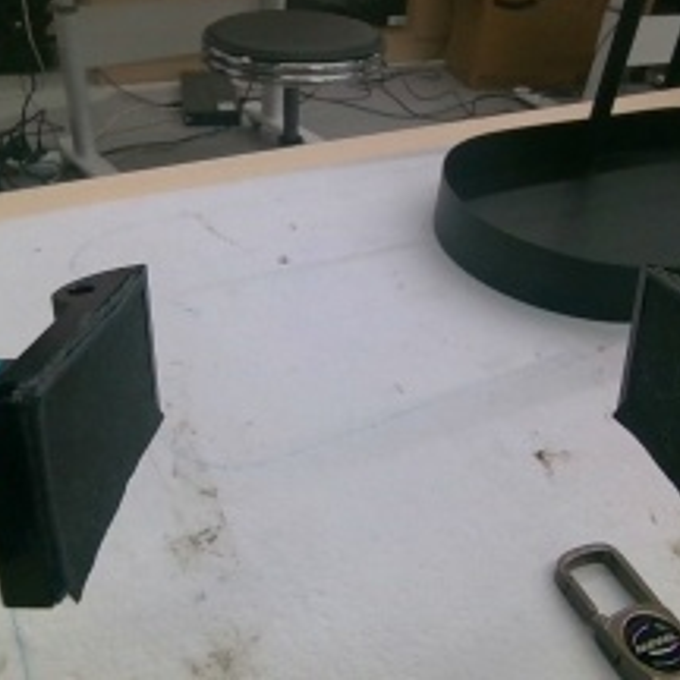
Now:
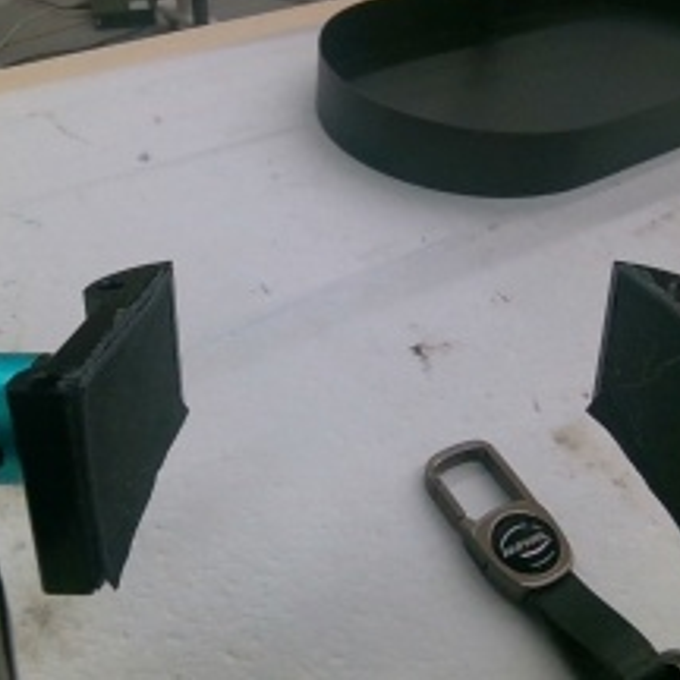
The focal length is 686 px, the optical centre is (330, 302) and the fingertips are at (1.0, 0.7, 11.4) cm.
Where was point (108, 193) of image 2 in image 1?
[255, 290]
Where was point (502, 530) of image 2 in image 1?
[633, 628]
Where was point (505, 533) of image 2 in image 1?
[636, 631]
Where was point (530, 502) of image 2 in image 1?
[657, 604]
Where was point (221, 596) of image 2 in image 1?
[378, 661]
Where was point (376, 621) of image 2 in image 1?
out of view
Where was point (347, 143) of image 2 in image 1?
[464, 260]
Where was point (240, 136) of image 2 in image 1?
[367, 247]
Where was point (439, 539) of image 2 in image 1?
[571, 631]
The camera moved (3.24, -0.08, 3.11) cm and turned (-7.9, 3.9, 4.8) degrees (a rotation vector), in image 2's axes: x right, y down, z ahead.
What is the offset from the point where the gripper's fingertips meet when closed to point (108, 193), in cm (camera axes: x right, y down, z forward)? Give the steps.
Same point in image 1: (255, 290)
Lens distortion: small
Without the rotation = (255, 290) rotated by (7.9, -3.9, -4.8) degrees = (201, 203)
Shift in x = 201 − 108 = 93 px
Pixels from centre = 201 − 330 = -129 px
Depth = (focal length × move right − pixels from centre × move ahead) / shift = (686 × 3.24 − (-129) × 3.11) / 93 = (2222.64 − (-401.19)) / 93 = 2623.83 / 93 = 28.2 cm
Right of the camera = (x − centre x) × depth / focal length = (108 − 330) × 28.2 / 686 = -9.1 cm
Down from the camera = (y − centre y) × depth / focal length = (193 − 302) × 28.2 / 686 = -4.5 cm
Offset = (right, down, depth) − fingertips = (-9.1, -4.5, 28.2) − (1.0, 0.7, 11.4) = (-10.1, -5.2, 16.8) cm
Is that point where the fingertips would close? no
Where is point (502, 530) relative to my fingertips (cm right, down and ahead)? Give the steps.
Same point in image 1: (633, 628)
Lens distortion: small
Without the rotation = (633, 628) rotated by (7.9, -3.9, -4.8) degrees = (585, 490)
Shift in x = 585 − 502 = 83 px
Pixels from centre = 585 − 330 = 255 px
Depth = (focal length × move right − pixels from centre × move ahead) / shift = (686 × 3.24 − 255 × 3.11) / 83 = (2222.64 − 793.05) / 83 = 1429.59 / 83 = 17.2 cm
Right of the camera = (x − centre x) × depth / focal length = (502 − 330) × 17.2 / 686 = 4.3 cm
Down from the camera = (y − centre y) × depth / focal length = (530 − 302) × 17.2 / 686 = 5.7 cm
Offset = (right, down, depth) − fingertips = (4.3, 5.7, 17.2) − (1.0, 0.7, 11.4) = (3.3, 5.0, 5.8) cm
Is that point where the fingertips would close? no
